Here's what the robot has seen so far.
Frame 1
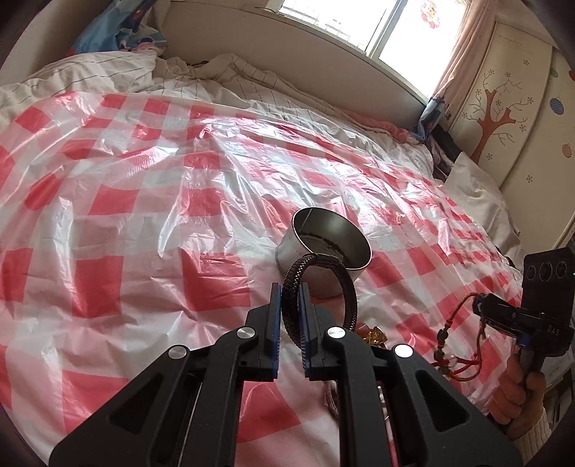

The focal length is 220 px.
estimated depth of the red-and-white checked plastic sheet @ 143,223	185 mm
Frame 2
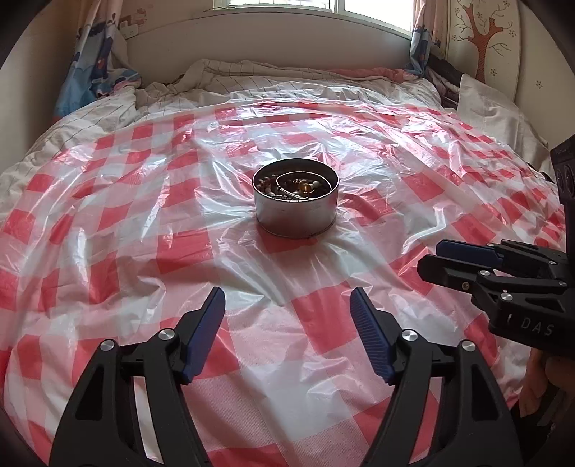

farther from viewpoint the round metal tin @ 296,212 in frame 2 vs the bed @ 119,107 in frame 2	the bed
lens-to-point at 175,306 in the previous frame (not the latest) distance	149 mm
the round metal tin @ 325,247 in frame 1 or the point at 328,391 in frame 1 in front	the point at 328,391 in frame 1
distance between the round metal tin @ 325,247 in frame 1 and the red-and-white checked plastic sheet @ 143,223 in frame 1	216 mm
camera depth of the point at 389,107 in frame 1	1088 mm
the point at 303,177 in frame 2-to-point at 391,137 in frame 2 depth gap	146 mm
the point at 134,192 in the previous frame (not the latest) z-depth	215 mm
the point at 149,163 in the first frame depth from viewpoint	265 mm
